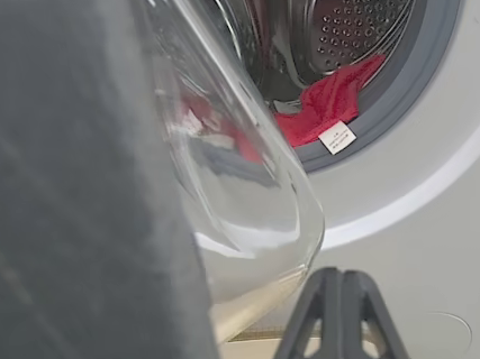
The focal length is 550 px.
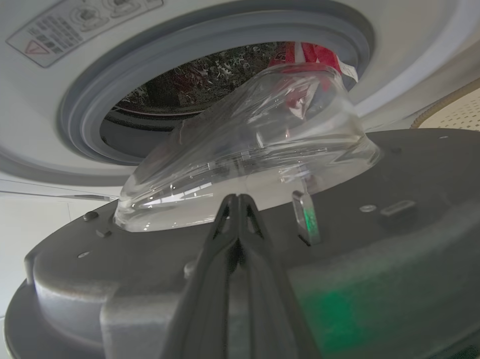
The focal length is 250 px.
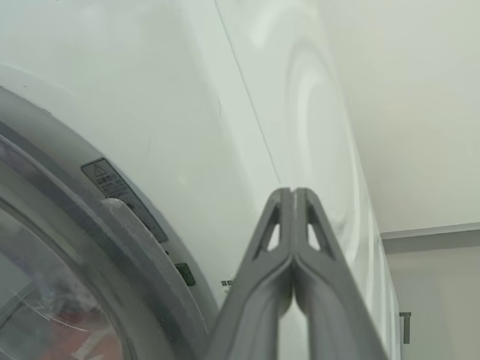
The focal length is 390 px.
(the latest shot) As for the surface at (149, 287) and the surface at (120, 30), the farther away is the surface at (149, 287).
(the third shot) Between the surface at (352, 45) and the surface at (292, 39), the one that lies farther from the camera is the surface at (352, 45).
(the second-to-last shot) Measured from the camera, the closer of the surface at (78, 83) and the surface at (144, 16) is the surface at (144, 16).
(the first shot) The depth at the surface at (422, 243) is 51.7 centimeters.
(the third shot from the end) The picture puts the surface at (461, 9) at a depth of 43.0 centimeters.
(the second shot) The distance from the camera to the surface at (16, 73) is 13.8 centimeters.
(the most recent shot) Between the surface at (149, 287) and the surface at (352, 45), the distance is 62.5 centimeters.
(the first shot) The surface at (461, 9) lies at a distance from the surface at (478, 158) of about 12.8 centimeters.
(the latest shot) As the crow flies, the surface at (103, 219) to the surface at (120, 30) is 11.0 centimeters.
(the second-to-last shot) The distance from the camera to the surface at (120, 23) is 12.9 centimeters.
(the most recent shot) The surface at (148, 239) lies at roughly 26.0 centimeters from the camera.
